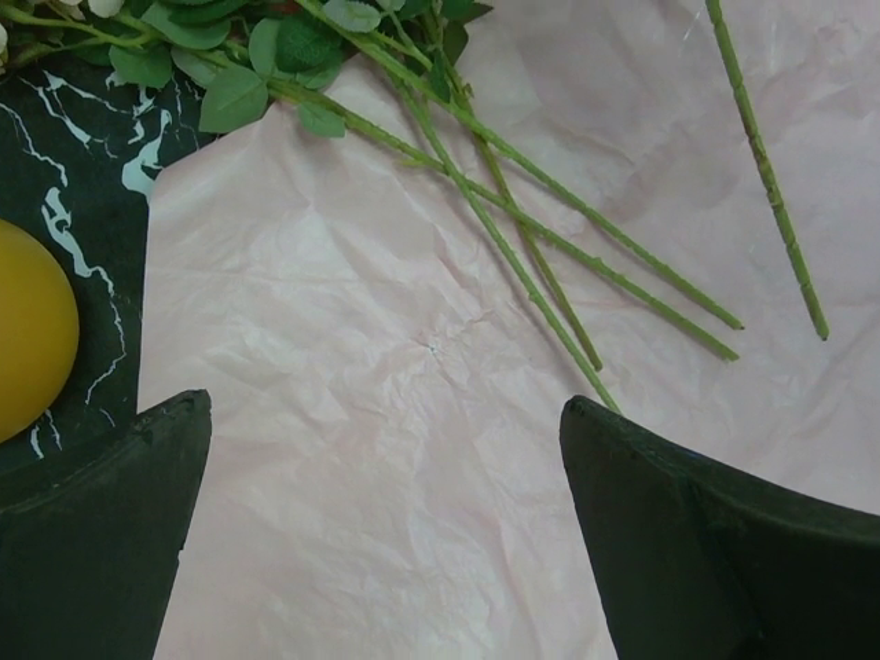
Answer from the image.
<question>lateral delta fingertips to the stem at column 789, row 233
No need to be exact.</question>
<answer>252 mm to the right</answer>
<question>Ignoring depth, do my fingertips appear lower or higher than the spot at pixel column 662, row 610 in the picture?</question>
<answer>higher</answer>
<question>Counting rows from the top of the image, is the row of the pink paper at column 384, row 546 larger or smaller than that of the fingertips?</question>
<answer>larger</answer>
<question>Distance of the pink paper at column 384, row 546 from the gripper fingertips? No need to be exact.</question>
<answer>197 mm</answer>
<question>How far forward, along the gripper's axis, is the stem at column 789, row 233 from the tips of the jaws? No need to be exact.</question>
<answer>204 mm</answer>
